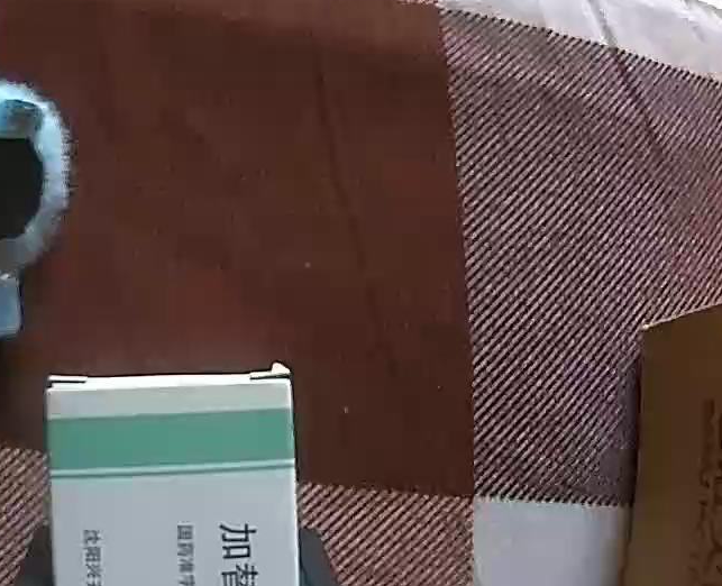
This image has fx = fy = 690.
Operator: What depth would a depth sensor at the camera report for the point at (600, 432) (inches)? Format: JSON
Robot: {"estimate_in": 5}
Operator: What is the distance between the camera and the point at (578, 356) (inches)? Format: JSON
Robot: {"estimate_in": 5}
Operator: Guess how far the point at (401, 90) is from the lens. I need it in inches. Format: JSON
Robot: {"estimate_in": 6}
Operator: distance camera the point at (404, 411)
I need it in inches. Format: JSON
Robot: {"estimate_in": 5}
